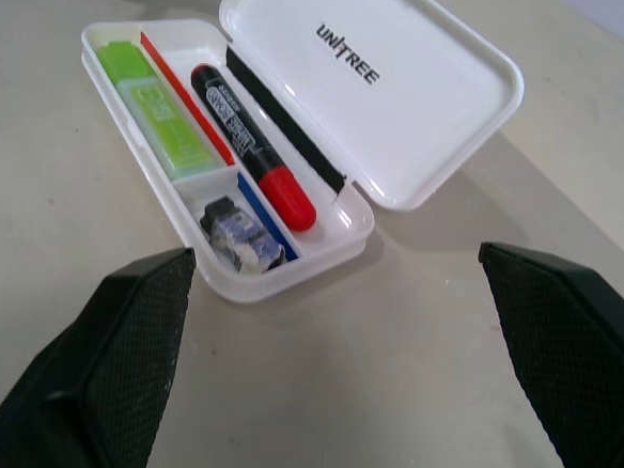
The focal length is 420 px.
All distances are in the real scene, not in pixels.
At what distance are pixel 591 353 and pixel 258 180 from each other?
0.167 metres

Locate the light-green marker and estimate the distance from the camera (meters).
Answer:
(150, 96), 0.215 meters

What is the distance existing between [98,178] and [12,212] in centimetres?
3.9

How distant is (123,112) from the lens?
206 mm

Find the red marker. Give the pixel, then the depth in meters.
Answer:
(253, 149), 0.216 meters

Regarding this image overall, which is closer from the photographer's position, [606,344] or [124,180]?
[606,344]

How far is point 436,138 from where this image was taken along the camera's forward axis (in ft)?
0.662

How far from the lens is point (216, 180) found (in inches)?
7.79

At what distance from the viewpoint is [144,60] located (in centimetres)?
23.3

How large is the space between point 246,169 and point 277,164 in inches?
0.66

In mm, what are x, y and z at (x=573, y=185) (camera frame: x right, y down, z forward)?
(193, -36, 311)

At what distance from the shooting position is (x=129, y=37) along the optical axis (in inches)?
9.70

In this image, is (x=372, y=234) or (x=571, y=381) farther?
(x=372, y=234)

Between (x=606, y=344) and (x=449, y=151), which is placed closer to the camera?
(x=606, y=344)

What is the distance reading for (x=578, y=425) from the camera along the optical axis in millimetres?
68

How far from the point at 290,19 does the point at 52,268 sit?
184 millimetres

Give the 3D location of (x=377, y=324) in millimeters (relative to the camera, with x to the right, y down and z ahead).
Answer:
(30, 41, 192)

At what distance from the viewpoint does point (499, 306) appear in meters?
0.095

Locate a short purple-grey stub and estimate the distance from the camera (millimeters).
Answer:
[236,235], 183 millimeters

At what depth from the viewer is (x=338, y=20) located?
227mm
